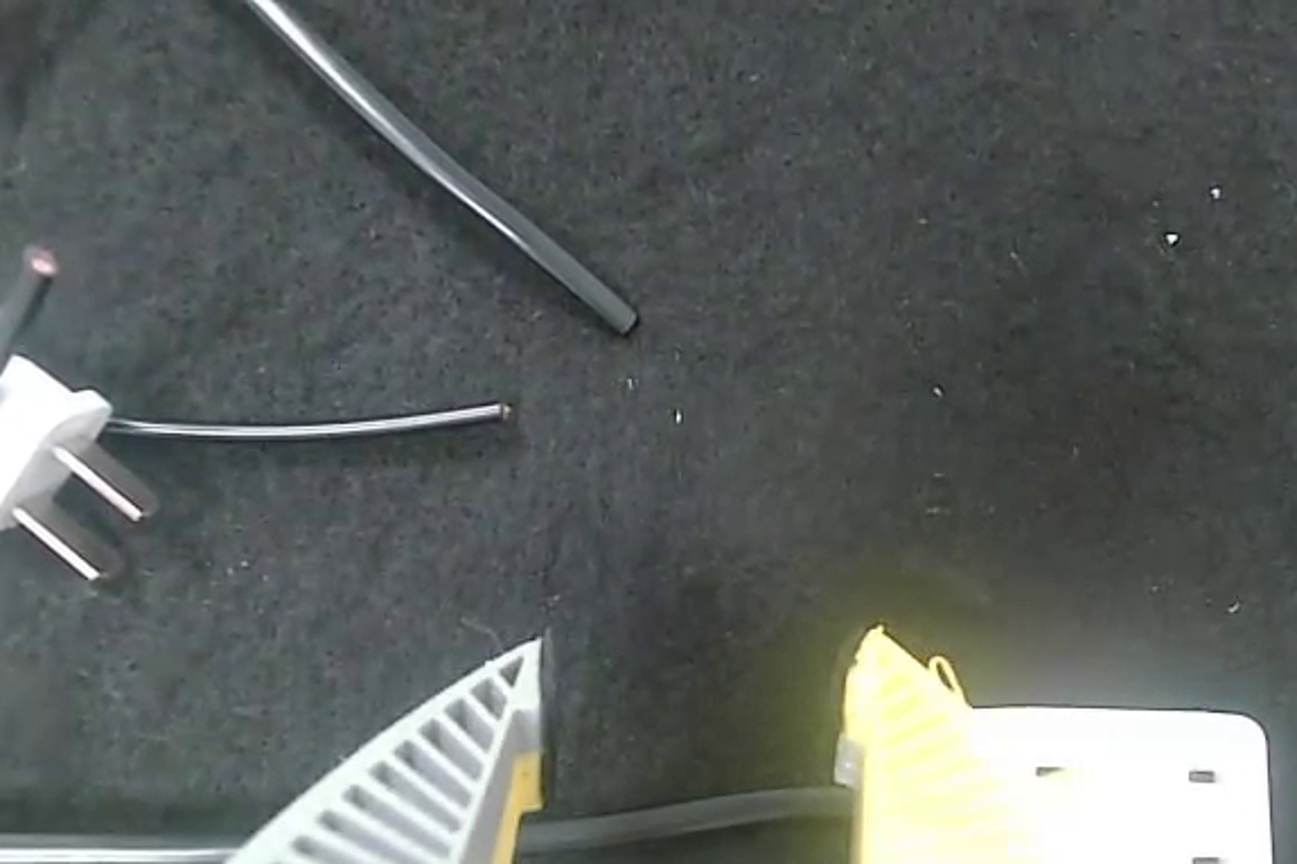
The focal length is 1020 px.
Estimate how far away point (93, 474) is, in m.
0.145
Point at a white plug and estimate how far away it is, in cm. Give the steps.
Location: (30, 438)
Endpoints: (28, 531), (94, 392)
Size in the image = sqrt((94 - 28)**2 + (531 - 392)**2) = 154 px
Real size ~ 2.2 cm
Depth = focal length * real size / size in the image = 1020 * 2.2 / 154 = 14.6 cm
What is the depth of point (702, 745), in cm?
16.0
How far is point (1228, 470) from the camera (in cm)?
17.6
